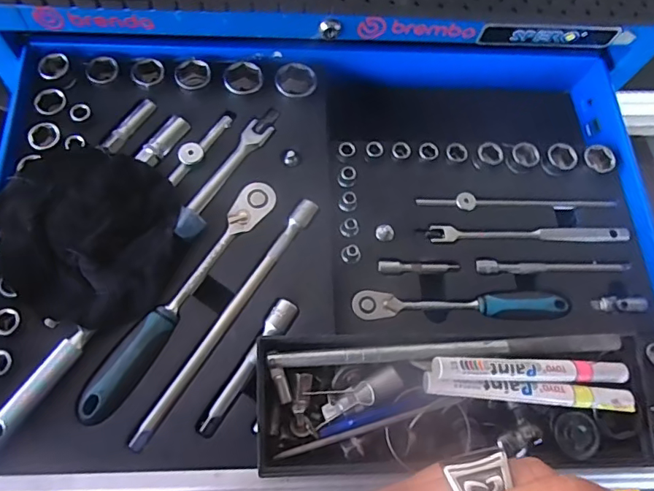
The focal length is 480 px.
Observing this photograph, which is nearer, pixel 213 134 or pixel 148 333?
pixel 148 333

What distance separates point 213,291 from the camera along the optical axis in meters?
0.408

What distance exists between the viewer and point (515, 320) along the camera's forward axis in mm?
427

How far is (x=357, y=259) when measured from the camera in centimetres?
43.1

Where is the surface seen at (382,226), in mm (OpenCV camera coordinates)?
(50, -17, 443)

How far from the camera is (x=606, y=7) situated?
0.461 m

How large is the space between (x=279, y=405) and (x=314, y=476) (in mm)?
54

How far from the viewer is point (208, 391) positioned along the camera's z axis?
14.91 inches

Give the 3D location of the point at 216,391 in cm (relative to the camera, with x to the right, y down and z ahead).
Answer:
(-8.8, 11.6, 38.0)

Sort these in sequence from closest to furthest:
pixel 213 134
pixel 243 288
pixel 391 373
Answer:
1. pixel 391 373
2. pixel 243 288
3. pixel 213 134

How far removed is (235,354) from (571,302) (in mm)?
297

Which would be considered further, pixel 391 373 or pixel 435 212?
pixel 435 212

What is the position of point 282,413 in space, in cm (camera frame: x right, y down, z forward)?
(-3.3, 12.2, 35.0)

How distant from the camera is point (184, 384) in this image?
0.379m

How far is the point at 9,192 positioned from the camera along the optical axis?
1.276ft

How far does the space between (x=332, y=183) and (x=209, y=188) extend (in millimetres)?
113

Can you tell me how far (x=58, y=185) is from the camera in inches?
15.77

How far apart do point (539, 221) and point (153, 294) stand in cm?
35.5

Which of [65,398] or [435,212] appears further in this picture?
[435,212]

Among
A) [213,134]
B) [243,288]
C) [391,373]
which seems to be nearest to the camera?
[391,373]

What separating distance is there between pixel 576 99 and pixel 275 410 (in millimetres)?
467

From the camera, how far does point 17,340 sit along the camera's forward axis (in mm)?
366

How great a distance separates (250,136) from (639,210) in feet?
1.199
